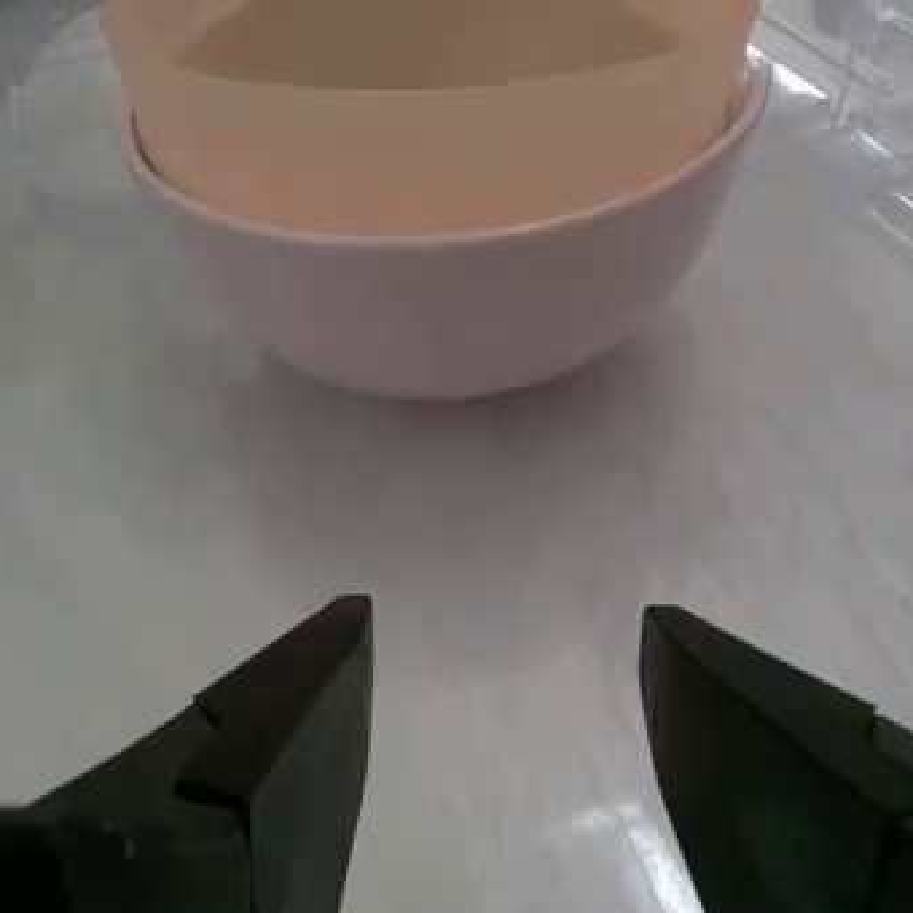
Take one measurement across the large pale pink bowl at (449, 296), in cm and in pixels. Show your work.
Actual size ≈ 14.0 cm
Edges: (196, 266), (719, 210)
Apparent size = sqrt((719 - 196)^2 + (266 - 210)^2) = 526 px
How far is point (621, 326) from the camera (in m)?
0.24
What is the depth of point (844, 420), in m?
0.27
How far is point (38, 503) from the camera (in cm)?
27.2
